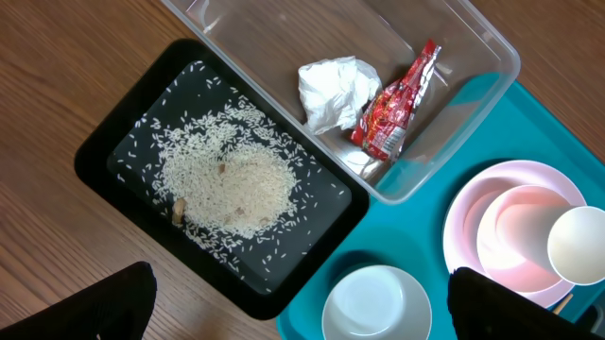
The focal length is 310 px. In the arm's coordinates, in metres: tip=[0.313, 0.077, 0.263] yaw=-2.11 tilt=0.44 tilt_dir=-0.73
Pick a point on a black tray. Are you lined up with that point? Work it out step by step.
Black tray: at (261, 293)
Where the gripper would land: (282, 194)
Offset right in the picture ≈ -0.024 m
Offset up in the picture ≈ -0.119 m
Picture right, in the arm's axes = (cos(yaw), sin(yaw)) = (cos(-2.11), sin(-2.11)) = (-0.513, -0.858)
Picture up, in the arm's axes = (-sin(yaw), cos(yaw)) = (0.858, -0.513)
Move = offset right * picture right + offset up * picture up = -0.024 * (-0.513, -0.858) + (-0.119) * (0.858, -0.513) = (-0.090, 0.082) m
Goal = tip + move = (0.313, 0.077) + (-0.090, 0.082) = (0.223, 0.159) m
Length of the move = sqrt((-0.090)^2 + 0.082^2) = 0.122 m
Lined up (within 0.02 m)? 0.122 >= 0.02, so no
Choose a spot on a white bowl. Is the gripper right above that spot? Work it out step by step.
White bowl: at (376, 308)
Where the gripper would land: (282, 194)
Offset right in the picture ≈ 0.115 m
Offset up in the picture ≈ -0.138 m
Picture right, in the arm's axes = (cos(yaw), sin(yaw)) = (cos(-2.11), sin(-2.11)) = (-0.513, -0.858)
Picture up, in the arm's axes = (-sin(yaw), cos(yaw)) = (0.858, -0.513)
Move = offset right * picture right + offset up * picture up = 0.115 * (-0.513, -0.858) + (-0.138) * (0.858, -0.513) = (-0.177, -0.028) m
Goal = tip + move = (0.313, 0.077) + (-0.177, -0.028) = (0.136, 0.049) m
Length of the move = sqrt((-0.177)^2 + (-0.028)^2) = 0.179 m
Lined up (within 0.02 m)? 0.179 >= 0.02, so no
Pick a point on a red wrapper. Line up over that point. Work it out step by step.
Red wrapper: at (379, 132)
Where the gripper would land: (282, 194)
Offset right in the picture ≈ 0.108 m
Offset up in the picture ≈ 0.072 m
Picture right, in the arm's axes = (cos(yaw), sin(yaw)) = (cos(-2.11), sin(-2.11)) = (-0.513, -0.858)
Picture up, in the arm's axes = (-sin(yaw), cos(yaw)) = (0.858, -0.513)
Move = offset right * picture right + offset up * picture up = 0.108 * (-0.513, -0.858) + 0.072 * (0.858, -0.513) = (0.006, -0.130) m
Goal = tip + move = (0.313, 0.077) + (0.006, -0.130) = (0.319, -0.053) m
Length of the move = sqrt(0.006^2 + (-0.130)^2) = 0.130 m
Already lined up (within 0.02 m)? 0.130 >= 0.02, so no
